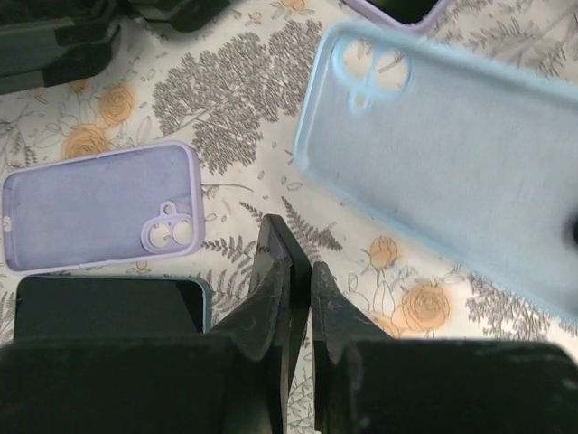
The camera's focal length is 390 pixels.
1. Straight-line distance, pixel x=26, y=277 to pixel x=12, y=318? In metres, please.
0.038 m.
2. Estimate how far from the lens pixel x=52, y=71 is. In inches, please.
8.7 in.
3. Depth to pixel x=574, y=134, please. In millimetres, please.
124 mm.
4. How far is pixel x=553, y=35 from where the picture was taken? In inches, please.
8.5 in.
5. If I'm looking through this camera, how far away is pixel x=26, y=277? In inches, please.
11.0 in.
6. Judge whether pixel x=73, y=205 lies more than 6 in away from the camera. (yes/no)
Yes.
